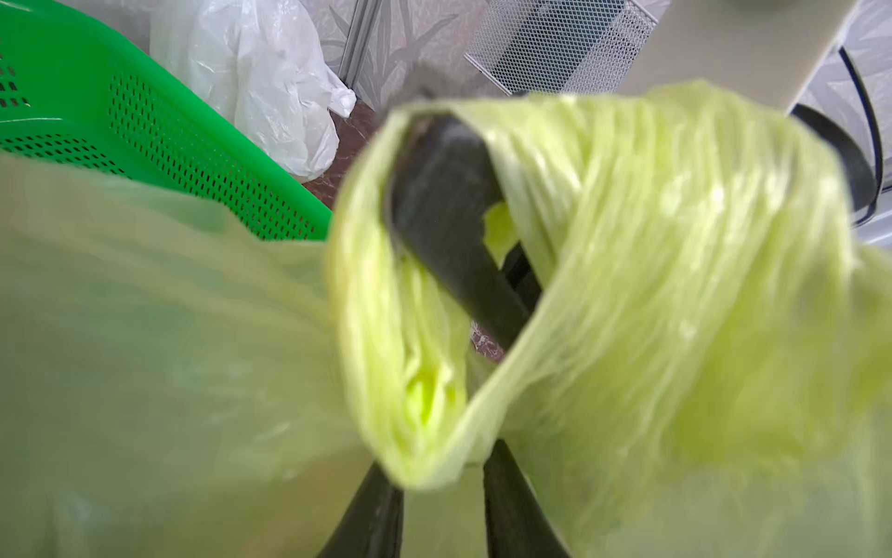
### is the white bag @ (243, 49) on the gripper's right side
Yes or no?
no

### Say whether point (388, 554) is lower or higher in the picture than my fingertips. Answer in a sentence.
Point (388, 554) is lower in the picture.

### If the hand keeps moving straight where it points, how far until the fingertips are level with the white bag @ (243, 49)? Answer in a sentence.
The forward distance from the fingertips along the gripper's axis to the white bag @ (243, 49) is 30.7 cm.

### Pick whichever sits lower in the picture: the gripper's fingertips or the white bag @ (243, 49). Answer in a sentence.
In the picture, the gripper's fingertips appear lower than the white bag @ (243, 49).

